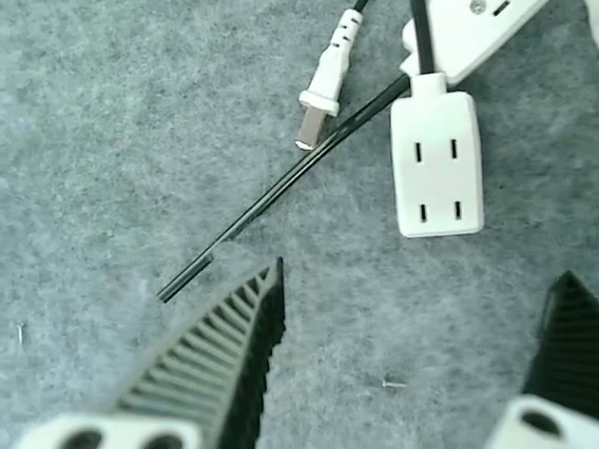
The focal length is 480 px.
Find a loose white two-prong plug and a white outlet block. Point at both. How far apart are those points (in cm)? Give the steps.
Loose white two-prong plug: at (322, 90), depth ≈ 17.5 cm
White outlet block: at (436, 164), depth ≈ 16.2 cm
Gap across the image ≈ 4.8 cm
Depth gap = 17.5 - 16.2 = 1.3 cm
Total distance = sqrt(gap across the image^2 + depth gap^2) = sqrt(4.8^2 + 1.3^2) = 5.0 cm
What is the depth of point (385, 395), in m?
0.192
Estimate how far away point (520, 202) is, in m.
0.184
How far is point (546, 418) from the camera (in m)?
0.072
